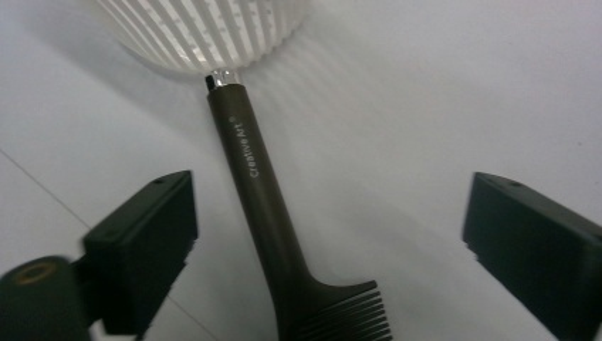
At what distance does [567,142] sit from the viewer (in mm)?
147

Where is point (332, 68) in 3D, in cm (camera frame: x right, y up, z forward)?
(1.7, 5.2, 16.0)

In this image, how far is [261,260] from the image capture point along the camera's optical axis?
135 millimetres

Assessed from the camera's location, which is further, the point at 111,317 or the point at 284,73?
the point at 284,73

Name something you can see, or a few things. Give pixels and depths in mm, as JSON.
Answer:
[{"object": "basket", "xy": [206, 27], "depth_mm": 119}, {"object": "comb", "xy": [263, 185], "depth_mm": 134}]

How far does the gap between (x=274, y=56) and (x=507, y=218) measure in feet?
0.427

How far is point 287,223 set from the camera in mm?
136

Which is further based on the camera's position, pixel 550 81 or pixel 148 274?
pixel 550 81

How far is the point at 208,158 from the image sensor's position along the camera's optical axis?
0.155 m

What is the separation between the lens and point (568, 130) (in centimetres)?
14.8

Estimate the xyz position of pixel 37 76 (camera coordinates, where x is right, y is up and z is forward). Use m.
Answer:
(-0.145, 0.052, 0.169)

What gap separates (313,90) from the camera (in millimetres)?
158

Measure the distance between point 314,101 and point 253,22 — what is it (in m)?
0.049

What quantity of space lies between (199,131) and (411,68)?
113 millimetres

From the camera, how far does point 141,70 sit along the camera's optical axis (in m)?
0.166

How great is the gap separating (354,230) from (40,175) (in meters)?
0.163

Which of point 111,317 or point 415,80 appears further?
point 415,80

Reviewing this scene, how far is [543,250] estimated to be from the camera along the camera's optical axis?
65 mm
